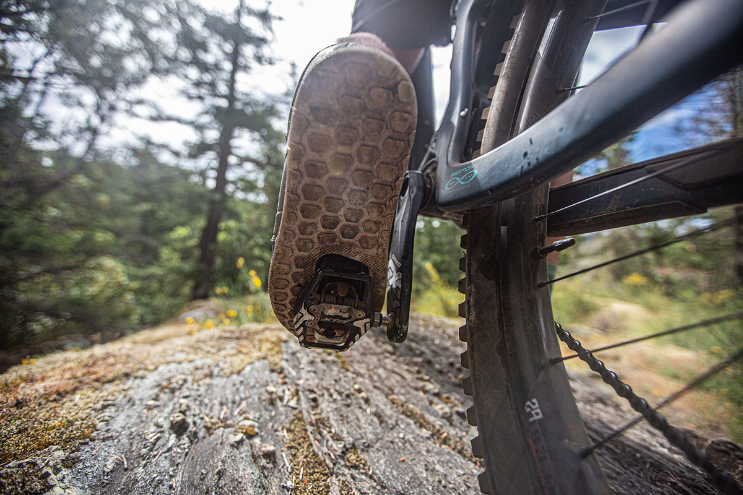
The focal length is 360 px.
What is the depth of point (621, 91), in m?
0.20
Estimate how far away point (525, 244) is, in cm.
30.5
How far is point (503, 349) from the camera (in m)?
0.29
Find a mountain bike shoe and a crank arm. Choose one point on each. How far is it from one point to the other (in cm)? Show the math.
Mountain bike shoe: at (339, 193), depth ≈ 32.7 cm
Crank arm: at (404, 256), depth ≈ 35.2 cm
Gap in the image plane ≈ 8.3 cm
Depth gap = 35.2 - 32.7 = 2.5 cm
Distance = √(gap in the image plane² + depth gap²) = √(8.3² + 2.5²) = 8.7 cm
